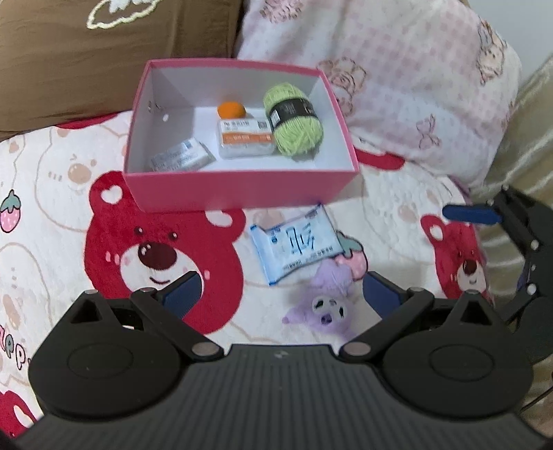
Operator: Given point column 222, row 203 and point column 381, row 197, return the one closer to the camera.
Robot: point column 222, row 203
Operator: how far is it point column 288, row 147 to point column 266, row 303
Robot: 8.9 in
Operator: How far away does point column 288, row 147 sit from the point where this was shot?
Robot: 15.0 in
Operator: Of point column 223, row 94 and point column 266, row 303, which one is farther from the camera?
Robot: point column 223, row 94
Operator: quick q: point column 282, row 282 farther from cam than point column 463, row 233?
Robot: no
